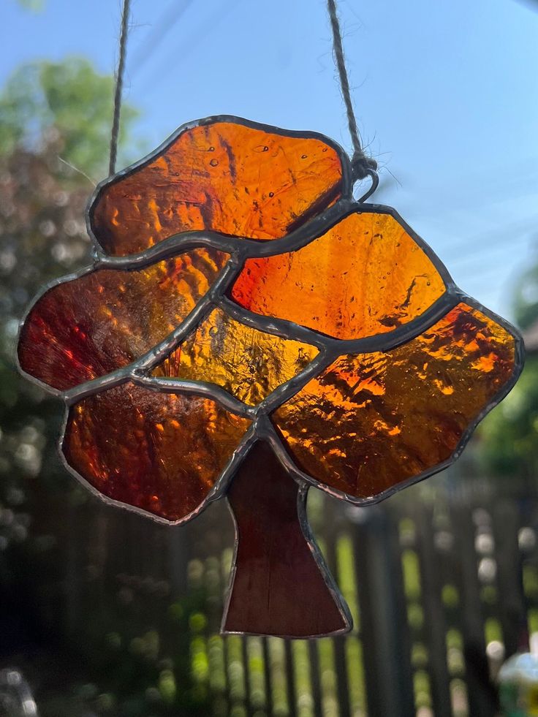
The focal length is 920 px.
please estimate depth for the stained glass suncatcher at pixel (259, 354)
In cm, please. 27.0
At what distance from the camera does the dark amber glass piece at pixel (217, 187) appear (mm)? 271
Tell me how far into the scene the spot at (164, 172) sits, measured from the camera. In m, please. 0.276
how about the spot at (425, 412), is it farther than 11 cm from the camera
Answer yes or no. yes
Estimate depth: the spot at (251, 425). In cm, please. 26.6
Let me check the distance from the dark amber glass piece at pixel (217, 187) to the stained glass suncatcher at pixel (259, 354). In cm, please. 5.1
